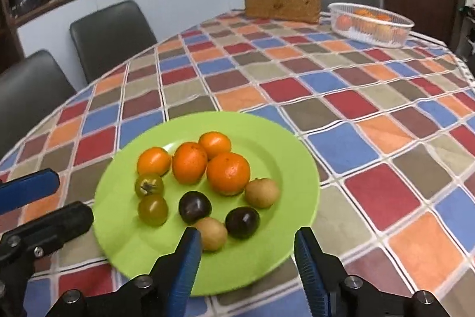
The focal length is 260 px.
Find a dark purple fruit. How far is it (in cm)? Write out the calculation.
Pixel: (194, 207)
Endpoints: (179, 213), (208, 198)
Size in pixels = sqrt((208 - 179)^2 + (213 - 198)^2) = 33 px
Actual size ≈ 2.8 cm
Depth = focal length * actual size / size in pixels = 260 * 2.8 / 33 = 22.1 cm
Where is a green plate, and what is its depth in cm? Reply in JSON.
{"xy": [130, 244], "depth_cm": 19.3}
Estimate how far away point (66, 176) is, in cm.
27.9
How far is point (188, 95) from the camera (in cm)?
39.3
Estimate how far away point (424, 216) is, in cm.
20.7
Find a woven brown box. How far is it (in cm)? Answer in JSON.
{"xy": [297, 5], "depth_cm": 69.5}
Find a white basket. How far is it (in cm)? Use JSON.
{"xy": [391, 34], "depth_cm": 53.3}
